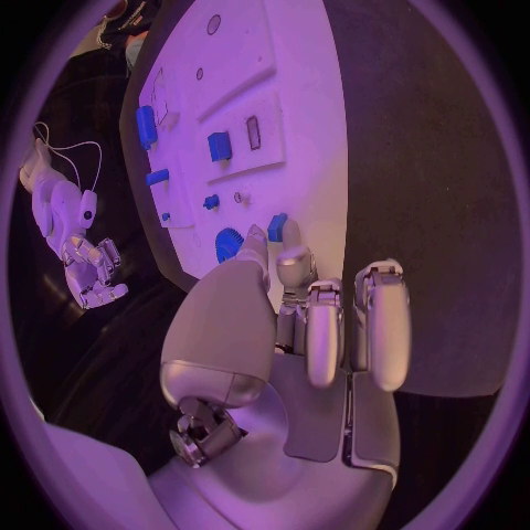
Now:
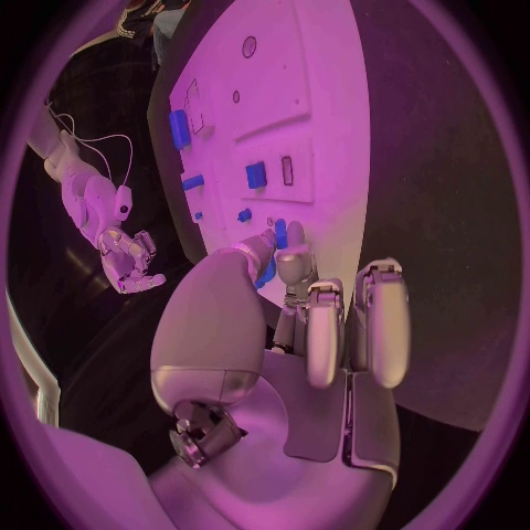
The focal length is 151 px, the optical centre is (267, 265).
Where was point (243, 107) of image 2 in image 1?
[206, 82]
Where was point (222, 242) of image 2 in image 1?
[192, 243]
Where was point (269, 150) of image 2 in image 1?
[233, 117]
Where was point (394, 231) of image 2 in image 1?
[382, 177]
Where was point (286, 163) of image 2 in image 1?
[252, 126]
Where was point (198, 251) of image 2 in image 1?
[169, 261]
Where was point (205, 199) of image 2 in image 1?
[172, 195]
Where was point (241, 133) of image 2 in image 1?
[204, 108]
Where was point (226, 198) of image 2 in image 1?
[193, 188]
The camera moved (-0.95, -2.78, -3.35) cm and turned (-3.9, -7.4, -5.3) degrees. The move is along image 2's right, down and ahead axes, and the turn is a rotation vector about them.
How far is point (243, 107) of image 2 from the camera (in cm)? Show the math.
Same point in image 1: (206, 82)
Lens distortion: too large to triangulate
Depth by eye ≈ 14.1 cm
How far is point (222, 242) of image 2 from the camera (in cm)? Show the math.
Same point in image 1: (192, 243)
Lens distortion: too large to triangulate
Depth by eye ≈ 33.8 cm
